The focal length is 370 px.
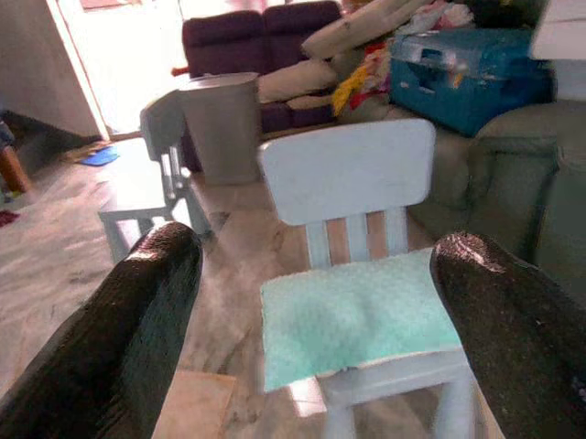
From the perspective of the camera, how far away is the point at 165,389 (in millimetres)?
79

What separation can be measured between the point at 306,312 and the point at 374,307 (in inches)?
4.58

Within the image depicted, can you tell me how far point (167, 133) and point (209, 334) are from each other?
618 mm

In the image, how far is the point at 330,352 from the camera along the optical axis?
22.70 inches

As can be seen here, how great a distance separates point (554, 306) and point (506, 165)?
0.918 m

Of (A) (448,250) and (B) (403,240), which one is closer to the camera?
(A) (448,250)

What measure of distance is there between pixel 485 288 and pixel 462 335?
1.7cm

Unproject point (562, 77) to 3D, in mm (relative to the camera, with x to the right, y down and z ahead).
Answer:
(615, -329, 866)

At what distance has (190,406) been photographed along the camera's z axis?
0.871 meters

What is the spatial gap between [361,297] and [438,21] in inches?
47.88

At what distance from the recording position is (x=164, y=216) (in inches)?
46.78

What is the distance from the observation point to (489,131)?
2.843 feet

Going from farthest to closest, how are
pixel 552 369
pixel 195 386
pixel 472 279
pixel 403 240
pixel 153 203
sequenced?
pixel 153 203 → pixel 195 386 → pixel 403 240 → pixel 472 279 → pixel 552 369

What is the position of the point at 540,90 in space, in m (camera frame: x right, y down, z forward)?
(0.591, -0.314, 0.906)

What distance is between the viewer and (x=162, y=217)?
3.906 feet

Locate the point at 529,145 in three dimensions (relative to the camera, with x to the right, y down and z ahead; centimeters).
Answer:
(49.4, -15.5, 79.2)

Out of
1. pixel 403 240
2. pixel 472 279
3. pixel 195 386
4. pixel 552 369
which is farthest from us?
pixel 195 386

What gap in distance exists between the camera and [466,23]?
4.330 ft

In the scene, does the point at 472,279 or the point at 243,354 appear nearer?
the point at 472,279

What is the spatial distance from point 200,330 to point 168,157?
21.06 inches

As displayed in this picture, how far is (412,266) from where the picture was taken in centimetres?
69.9

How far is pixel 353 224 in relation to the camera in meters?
0.734
